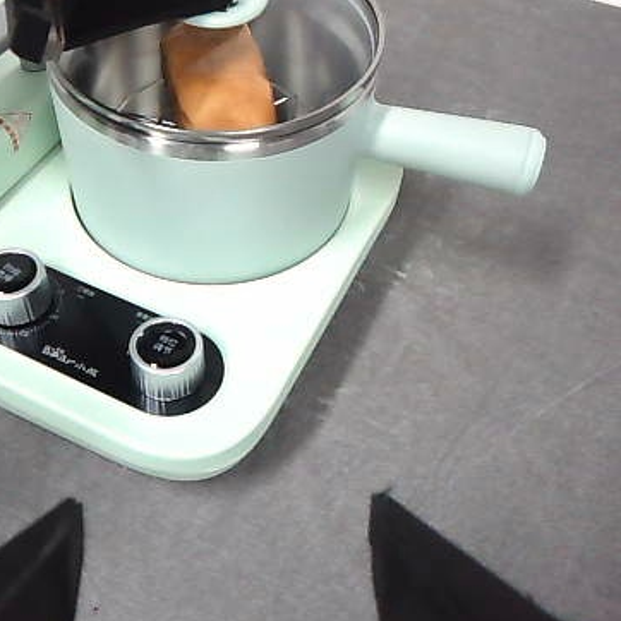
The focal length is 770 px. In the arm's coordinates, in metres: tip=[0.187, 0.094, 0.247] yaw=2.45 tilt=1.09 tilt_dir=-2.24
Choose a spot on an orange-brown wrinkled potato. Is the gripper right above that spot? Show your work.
Orange-brown wrinkled potato: at (217, 79)
Going straight down, the gripper lands: below the image
Error right in the image ~ -0.008 m
Error up in the image ~ 0.265 m
Image right, in the arm's axes = (cos(yaw), sin(yaw)) = (cos(2.45), sin(2.45)) = (-0.770, 0.638)
Image up, in the arm's axes = (-sin(yaw), cos(yaw)) = (-0.638, -0.770)
Move = error right * image right + error up * image up = -0.008 * (-0.770, 0.638) + 0.265 * (-0.638, -0.770) = (-0.163, -0.209) m
Goal = tip + move = (0.187, 0.094) + (-0.163, -0.209) = (0.024, -0.115) m
Length of the move = sqrt((-0.163)**2 + (-0.209)**2) = 0.265 m
Lined up (within 0.02 m)? 0.265 >= 0.02, so no
